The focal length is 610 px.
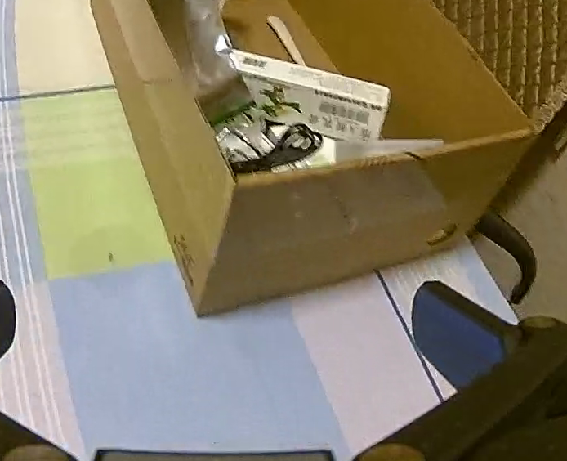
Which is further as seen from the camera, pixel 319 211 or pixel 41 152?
pixel 41 152

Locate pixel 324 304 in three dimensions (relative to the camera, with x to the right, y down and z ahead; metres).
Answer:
(0.027, 0.049, 0.398)

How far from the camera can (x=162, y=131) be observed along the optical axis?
35.4 centimetres

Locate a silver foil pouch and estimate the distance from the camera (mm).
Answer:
[206,26], 401 mm

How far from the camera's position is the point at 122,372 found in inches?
13.16

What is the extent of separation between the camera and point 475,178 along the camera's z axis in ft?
1.20

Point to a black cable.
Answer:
[274,140]

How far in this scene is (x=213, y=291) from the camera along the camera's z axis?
1.134 ft

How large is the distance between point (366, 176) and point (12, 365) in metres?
0.22

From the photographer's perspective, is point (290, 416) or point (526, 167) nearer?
point (290, 416)

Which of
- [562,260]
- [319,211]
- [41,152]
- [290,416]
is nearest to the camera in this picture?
[319,211]

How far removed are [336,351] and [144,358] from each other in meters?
0.12

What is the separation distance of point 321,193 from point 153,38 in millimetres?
136

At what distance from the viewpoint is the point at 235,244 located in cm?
31.1

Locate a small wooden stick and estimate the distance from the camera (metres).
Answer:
[281,30], 0.548 metres

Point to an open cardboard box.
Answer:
(333, 224)

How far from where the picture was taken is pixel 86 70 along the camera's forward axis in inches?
18.50

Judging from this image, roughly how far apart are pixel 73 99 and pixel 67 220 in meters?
0.12

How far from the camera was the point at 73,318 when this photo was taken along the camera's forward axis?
345mm

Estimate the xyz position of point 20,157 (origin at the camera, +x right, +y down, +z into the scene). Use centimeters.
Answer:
(-18.7, -4.9, 40.3)

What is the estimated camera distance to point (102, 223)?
39.1 cm
